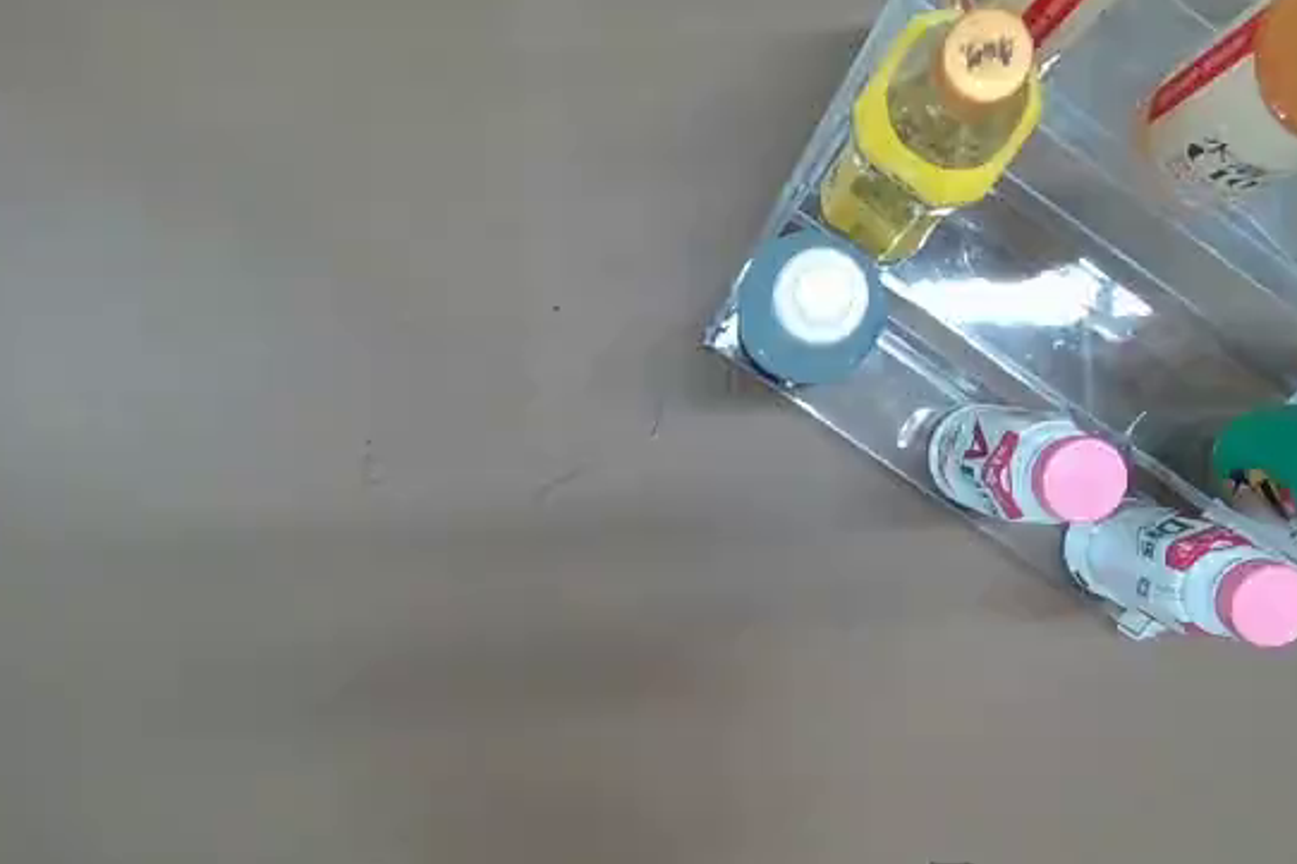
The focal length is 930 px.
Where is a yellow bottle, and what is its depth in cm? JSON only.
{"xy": [946, 113], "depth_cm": 30.8}
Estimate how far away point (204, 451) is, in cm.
62.4
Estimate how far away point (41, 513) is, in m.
0.633
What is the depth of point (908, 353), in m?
0.591
